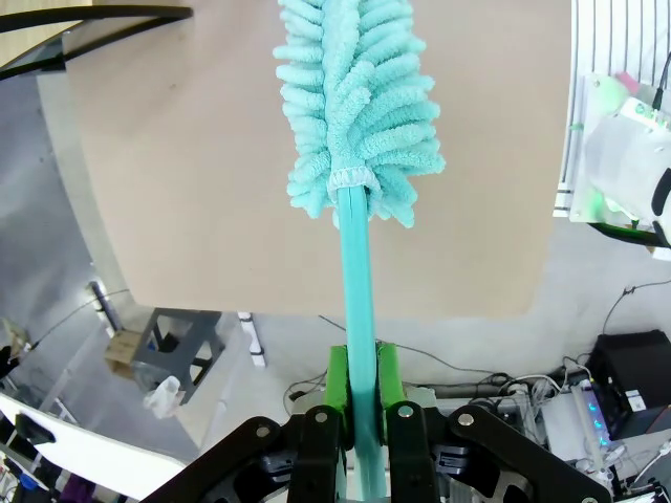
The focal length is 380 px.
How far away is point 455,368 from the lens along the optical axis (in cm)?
175.4

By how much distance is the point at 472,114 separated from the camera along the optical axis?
0.35m

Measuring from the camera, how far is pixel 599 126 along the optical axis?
1.429 ft

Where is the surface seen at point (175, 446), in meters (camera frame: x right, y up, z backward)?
(-1.366, -1.578, -2.718)

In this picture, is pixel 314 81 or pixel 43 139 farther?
pixel 43 139

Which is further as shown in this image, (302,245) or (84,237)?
(84,237)

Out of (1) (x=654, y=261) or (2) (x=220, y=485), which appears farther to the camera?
(1) (x=654, y=261)

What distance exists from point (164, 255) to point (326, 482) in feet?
1.60

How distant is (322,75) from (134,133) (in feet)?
1.27

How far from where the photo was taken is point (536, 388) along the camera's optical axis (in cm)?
174.2

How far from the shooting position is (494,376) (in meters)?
1.74

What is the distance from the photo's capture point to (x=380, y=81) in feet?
0.39

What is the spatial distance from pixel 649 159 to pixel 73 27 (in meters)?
0.60

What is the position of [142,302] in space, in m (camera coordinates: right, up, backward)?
(-0.317, -0.071, -0.556)

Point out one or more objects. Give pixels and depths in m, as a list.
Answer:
- soft duster [351, 94]: 0.115 m

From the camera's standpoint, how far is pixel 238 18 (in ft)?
1.07

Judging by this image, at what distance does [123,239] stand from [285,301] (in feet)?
0.84

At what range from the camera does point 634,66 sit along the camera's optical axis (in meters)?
0.38
